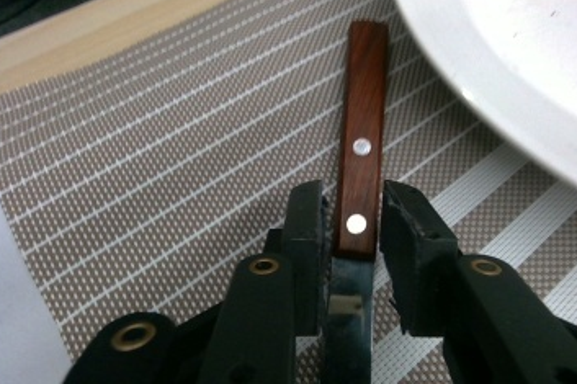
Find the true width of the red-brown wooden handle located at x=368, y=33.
Approximately 1.2cm.
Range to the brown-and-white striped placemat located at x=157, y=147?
Approximately 12.7cm.
